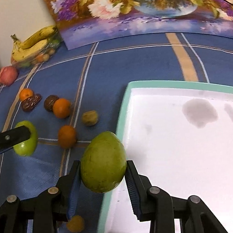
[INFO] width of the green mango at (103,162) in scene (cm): 3.5
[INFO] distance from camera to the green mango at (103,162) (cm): 9.4
